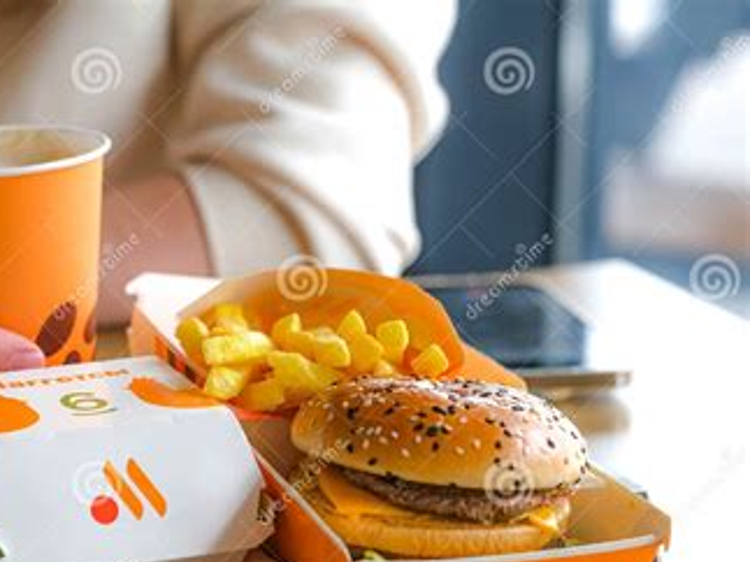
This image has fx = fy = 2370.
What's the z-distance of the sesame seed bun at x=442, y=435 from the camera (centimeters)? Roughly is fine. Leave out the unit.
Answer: 78
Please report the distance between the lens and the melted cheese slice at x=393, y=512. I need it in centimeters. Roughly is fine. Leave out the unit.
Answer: 78
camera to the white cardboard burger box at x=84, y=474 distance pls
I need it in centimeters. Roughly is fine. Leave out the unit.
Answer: 78
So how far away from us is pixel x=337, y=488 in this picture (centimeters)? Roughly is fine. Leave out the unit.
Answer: 80
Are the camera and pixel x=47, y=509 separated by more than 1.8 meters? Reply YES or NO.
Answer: NO
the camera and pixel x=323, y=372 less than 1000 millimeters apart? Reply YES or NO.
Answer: YES
